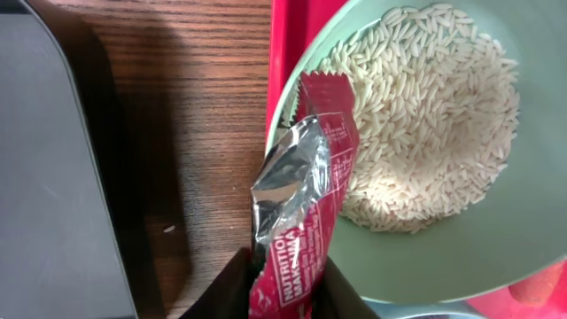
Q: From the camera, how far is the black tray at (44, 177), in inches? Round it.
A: 5 inches.
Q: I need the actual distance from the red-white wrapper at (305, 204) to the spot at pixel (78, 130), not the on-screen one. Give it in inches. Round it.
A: 4 inches.
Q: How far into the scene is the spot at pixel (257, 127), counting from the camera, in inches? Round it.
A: 5 inches.
